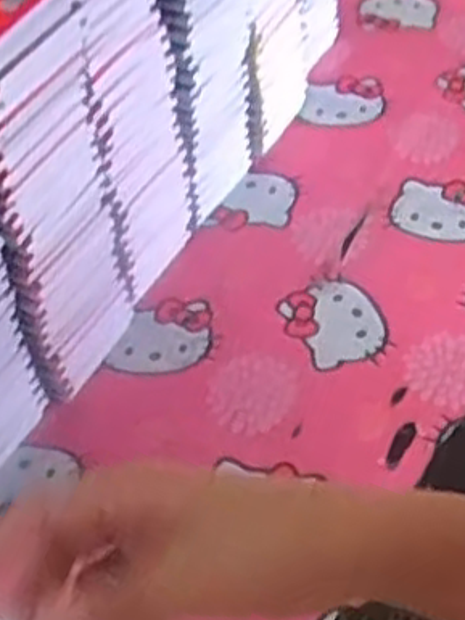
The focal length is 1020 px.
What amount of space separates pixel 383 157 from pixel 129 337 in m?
0.293

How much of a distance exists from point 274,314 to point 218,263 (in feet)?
0.234

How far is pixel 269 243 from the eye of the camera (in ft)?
2.663

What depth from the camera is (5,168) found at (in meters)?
0.573

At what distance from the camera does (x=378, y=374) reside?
714 mm

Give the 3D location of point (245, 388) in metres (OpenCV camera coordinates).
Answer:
(0.009, 0.055, 0.709)

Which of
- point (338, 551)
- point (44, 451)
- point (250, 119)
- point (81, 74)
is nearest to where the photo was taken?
point (338, 551)

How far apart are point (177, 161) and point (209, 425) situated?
0.200m

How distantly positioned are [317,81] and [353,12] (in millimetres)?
128

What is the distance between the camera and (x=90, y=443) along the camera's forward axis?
2.250 ft

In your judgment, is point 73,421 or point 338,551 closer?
point 338,551

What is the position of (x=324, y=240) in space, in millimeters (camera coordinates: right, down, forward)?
(73, -55, 812)

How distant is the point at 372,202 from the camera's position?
841mm

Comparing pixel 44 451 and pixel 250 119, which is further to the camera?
pixel 250 119

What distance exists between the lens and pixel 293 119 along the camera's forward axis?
3.020 feet

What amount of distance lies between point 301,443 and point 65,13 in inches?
12.17

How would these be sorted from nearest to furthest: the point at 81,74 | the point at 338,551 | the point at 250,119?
the point at 338,551, the point at 81,74, the point at 250,119

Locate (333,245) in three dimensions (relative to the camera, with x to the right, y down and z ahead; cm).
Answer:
(8.1, -5.1, 81.1)

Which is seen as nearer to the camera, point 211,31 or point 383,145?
point 211,31

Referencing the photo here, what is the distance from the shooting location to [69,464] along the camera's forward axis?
26.61 inches

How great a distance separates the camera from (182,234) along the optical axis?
31.06 inches

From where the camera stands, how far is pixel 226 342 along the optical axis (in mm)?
740
